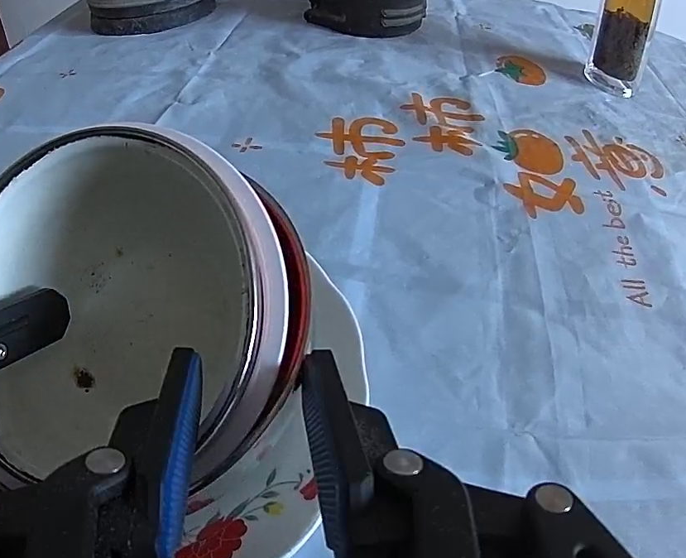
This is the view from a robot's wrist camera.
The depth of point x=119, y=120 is 36.3 cm.
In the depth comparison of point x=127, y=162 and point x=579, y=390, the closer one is point x=127, y=162.
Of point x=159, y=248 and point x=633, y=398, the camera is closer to point x=159, y=248.
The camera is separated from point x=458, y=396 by 22.5 cm.
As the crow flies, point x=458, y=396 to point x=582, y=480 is 7.2 cm.
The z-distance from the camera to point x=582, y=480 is 19.8 cm.
